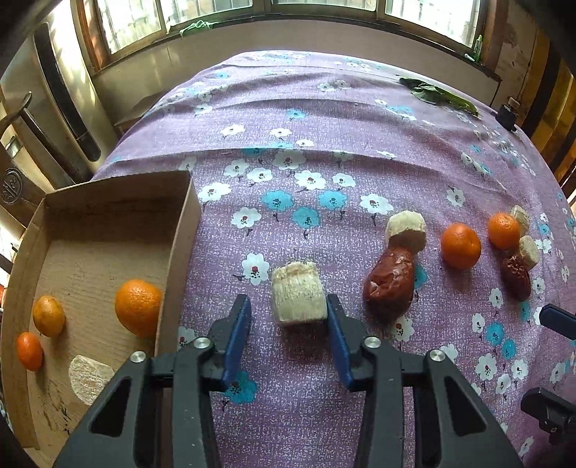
### The large red date at <390, 283> or pixel <135, 215>, farther from camera?
pixel <135, 215>

### Need to know if the cardboard box at <179, 230> is further from the camera than pixel <306, 63>.
no

### Find the real distance, not the image one, between the cardboard box at <179, 230> and pixel <357, 238>. (Unit: cm) Digits only.
11.5

### What's the depth of pixel <289, 169> in this frame? (Unit: cm) Digits only.
18.4

### How much more remote from the camera is pixel <232, 111> than pixel <301, 146>? (Unit: cm) Digits only.
4.8

### Which is the more distant of pixel <357, 238> and pixel <457, 173>?
pixel <457, 173>

### How far is it from the large red date at <390, 283> over to pixel <289, 169>? (Unit: cm) Digits only.
12.6

